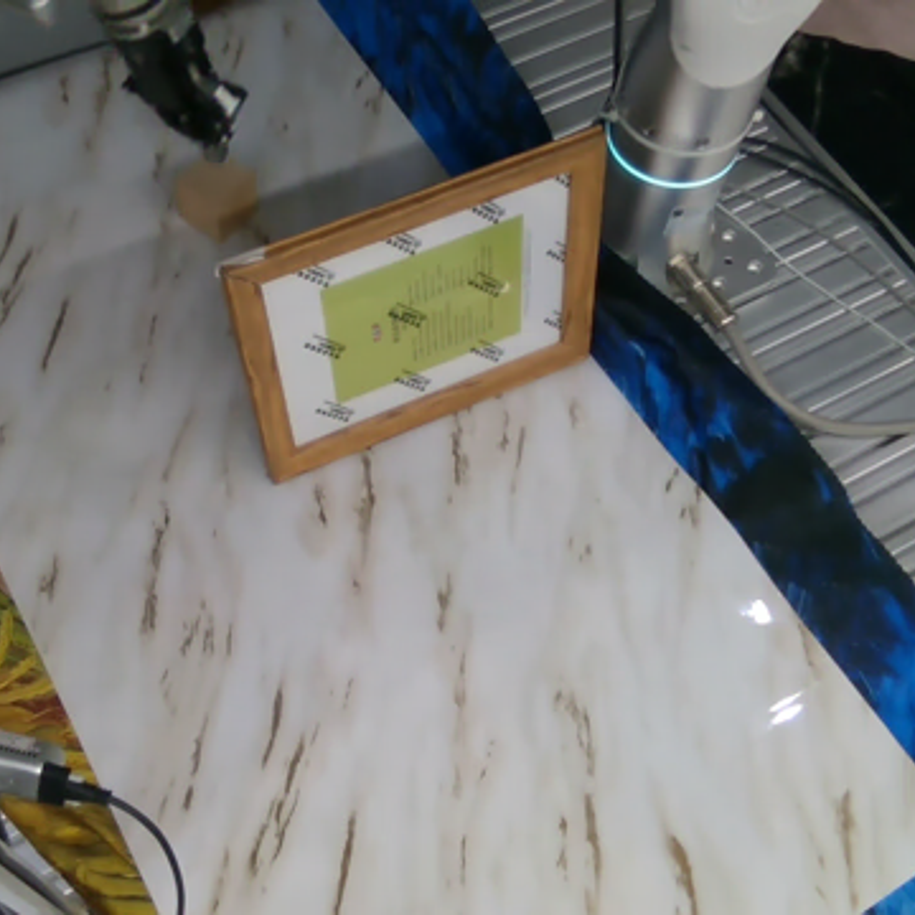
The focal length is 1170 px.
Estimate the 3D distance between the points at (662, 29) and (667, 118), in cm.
8.2
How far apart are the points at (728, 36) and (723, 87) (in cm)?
5.9
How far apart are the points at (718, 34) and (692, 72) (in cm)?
4.7
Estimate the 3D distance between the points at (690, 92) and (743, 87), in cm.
4.4
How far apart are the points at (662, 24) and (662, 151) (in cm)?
12.3
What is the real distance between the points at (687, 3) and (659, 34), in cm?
6.8
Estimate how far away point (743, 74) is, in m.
0.96
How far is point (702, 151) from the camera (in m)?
1.04
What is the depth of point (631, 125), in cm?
104.8
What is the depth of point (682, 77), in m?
0.97
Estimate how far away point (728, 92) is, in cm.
97.6
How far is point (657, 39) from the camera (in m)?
0.97
